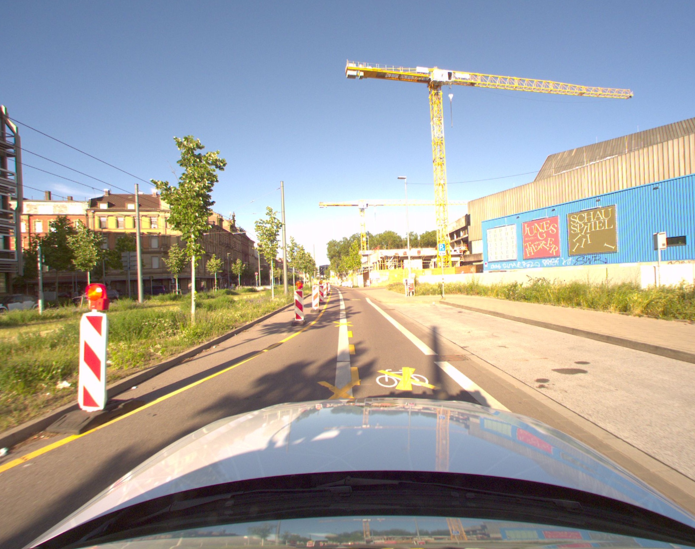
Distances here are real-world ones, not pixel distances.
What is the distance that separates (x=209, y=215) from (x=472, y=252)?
72622 millimetres

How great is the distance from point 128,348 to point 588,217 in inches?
1468

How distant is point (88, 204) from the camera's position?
63239 mm

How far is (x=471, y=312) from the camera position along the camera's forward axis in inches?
474

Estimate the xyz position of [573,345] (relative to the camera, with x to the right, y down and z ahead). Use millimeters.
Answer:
(4524, 1402, 6047)

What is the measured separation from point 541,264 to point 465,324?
102 ft

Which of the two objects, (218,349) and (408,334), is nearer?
(218,349)

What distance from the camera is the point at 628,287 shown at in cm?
967

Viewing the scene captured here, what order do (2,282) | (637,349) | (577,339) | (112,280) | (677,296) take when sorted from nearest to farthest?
(637,349) → (577,339) → (677,296) → (2,282) → (112,280)

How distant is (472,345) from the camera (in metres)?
6.85

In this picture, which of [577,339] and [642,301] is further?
[642,301]

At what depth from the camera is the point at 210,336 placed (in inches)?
324

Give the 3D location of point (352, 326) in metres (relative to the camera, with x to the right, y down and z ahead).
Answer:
(0.18, 1.66, 10.24)

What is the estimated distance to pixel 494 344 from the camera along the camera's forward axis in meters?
6.77

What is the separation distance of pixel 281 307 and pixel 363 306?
4419 millimetres

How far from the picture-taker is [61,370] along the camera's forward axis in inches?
211

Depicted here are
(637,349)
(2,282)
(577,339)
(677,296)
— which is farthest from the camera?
(2,282)

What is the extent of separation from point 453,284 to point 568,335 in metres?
16.1

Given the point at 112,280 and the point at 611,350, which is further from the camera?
the point at 112,280

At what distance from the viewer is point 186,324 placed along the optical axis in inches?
329

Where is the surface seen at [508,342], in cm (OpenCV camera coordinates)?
(361, 149, 683)

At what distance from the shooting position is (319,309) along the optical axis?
15.5m

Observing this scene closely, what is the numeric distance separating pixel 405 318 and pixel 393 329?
104 inches
